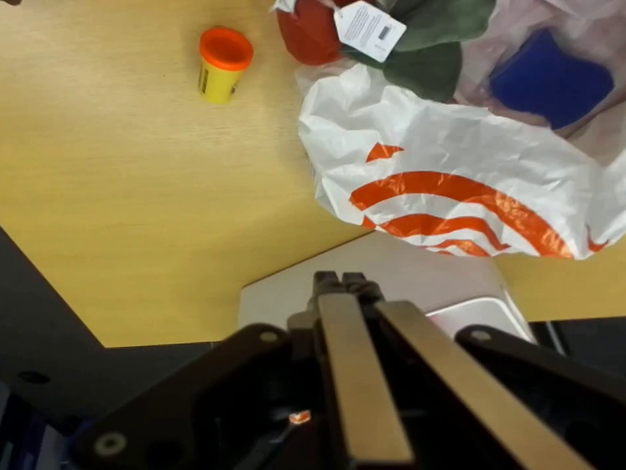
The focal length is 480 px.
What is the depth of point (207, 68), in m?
0.456
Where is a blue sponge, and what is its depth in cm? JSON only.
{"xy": [549, 83], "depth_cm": 47.8}
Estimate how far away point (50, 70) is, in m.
0.508
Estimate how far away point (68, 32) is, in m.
0.474
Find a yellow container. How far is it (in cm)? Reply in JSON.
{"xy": [224, 44], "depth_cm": 45.5}
